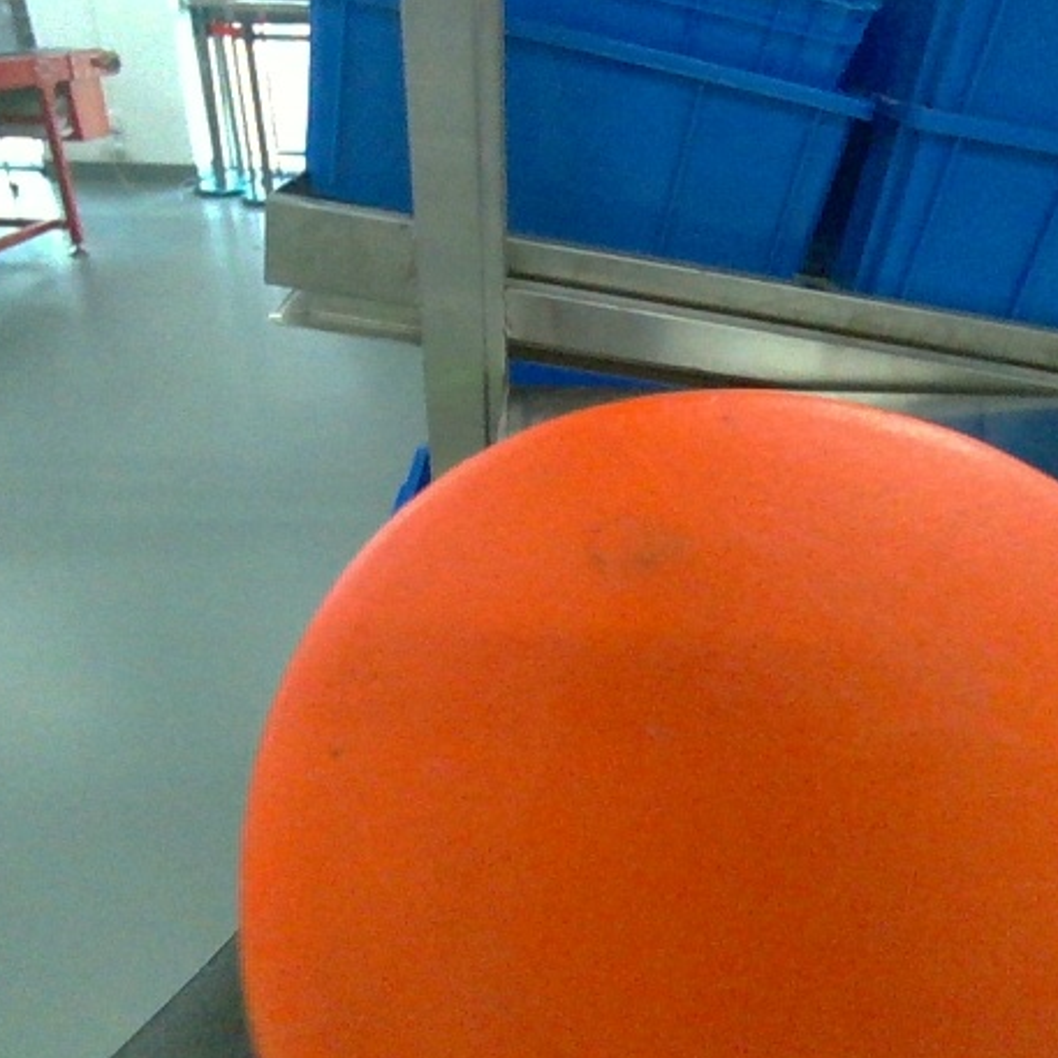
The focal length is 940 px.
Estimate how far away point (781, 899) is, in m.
0.060
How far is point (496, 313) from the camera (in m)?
0.712
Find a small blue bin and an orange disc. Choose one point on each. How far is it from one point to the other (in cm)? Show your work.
Small blue bin: at (992, 218), depth ≈ 76.4 cm
Orange disc: at (744, 728), depth ≈ 6.5 cm
Offset in the image plane ≈ 42.8 cm
Depth offset = 76.4 - 6.5 = 69.9 cm
Total distance = sqrt(offset in the image plane^2 + depth offset^2) = sqrt(42.8^2 + 69.9^2) = 82.0 cm
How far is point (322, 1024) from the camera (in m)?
0.060
